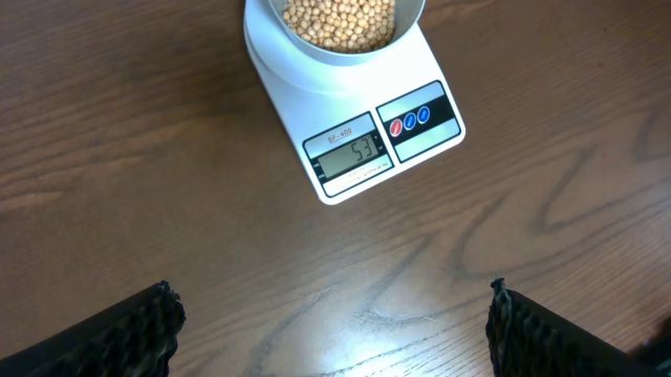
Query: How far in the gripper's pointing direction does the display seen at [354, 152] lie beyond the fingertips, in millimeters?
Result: It's 215 millimeters.
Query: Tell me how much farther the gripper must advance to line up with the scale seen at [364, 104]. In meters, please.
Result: Approximately 0.234 meters.
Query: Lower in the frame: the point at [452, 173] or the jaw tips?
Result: The jaw tips are lower in the frame.
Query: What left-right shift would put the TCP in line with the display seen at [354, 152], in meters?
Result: 0.014 meters right to line up with the display seen at [354, 152].
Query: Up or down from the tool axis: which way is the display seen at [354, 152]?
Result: For pointing at the display seen at [354, 152], the required vertical shift in gripper coordinates is down.
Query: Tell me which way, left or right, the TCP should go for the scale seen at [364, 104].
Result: Easy: right.
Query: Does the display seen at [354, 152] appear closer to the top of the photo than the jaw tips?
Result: Yes.
